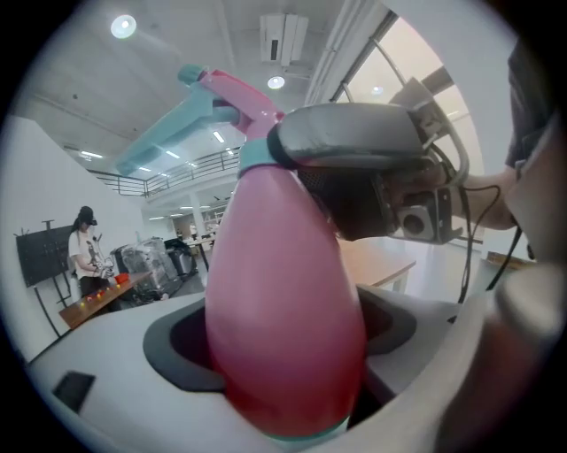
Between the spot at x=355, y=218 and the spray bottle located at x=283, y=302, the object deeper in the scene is the spot at x=355, y=218.
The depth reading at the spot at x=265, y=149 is 2.6in.
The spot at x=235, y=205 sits 2.4in from the camera.
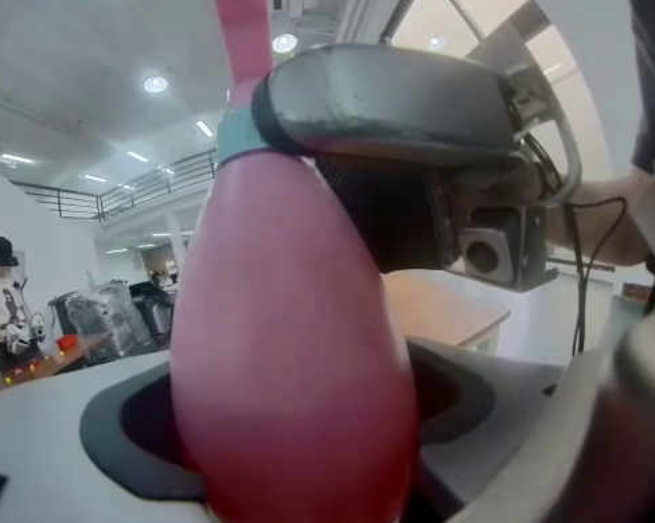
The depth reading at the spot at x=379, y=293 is 2.3in.
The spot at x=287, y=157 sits 2.3in from the camera.
